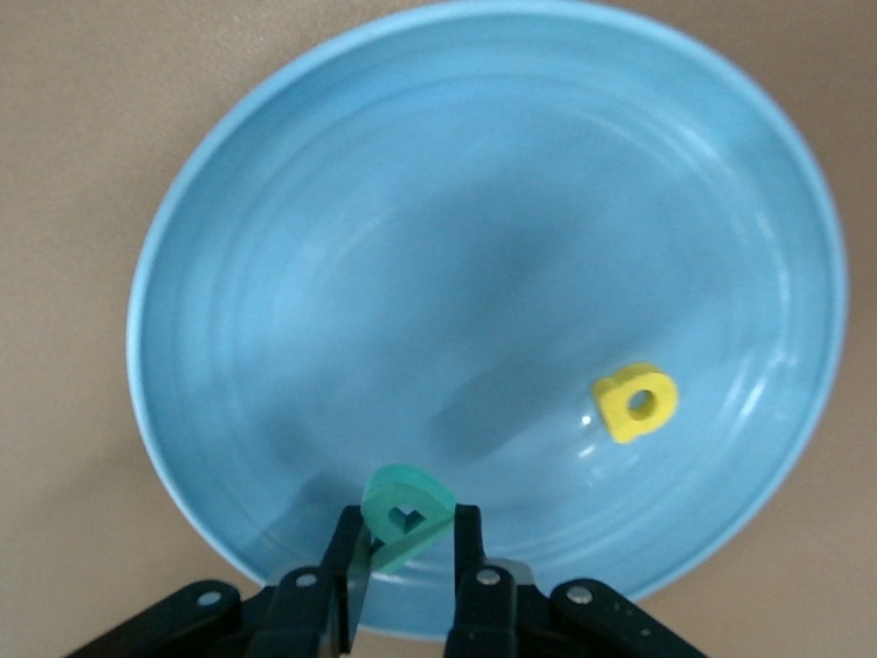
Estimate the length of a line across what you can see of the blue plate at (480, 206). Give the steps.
Physical size ≈ 18.5 cm
Edges: (134, 280), (845, 309)
Apparent size = √((845 - 134)² + (309 - 280)²) = 712 px
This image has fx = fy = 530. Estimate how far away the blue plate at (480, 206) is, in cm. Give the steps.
Depth = focal length × physical size / apparent size = 530 × 18.5 / 712 = 13.8 cm
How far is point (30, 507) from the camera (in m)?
0.18
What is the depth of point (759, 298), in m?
0.15
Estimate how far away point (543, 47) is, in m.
0.12
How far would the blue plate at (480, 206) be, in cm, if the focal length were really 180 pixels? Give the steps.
Depth = focal length × physical size / apparent size = 180 × 18.5 / 712 = 4.7 cm
